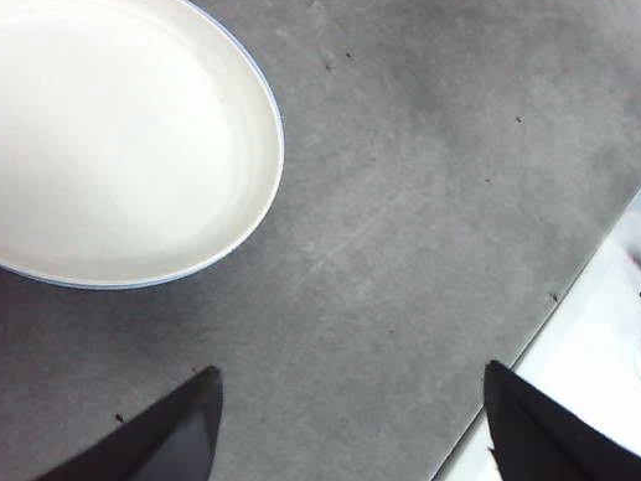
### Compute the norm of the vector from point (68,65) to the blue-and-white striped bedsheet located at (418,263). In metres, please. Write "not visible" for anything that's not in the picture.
not visible

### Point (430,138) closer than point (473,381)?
no

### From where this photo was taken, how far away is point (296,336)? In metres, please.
approx. 0.342 meters

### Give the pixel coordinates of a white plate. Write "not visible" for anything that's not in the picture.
(99,120)

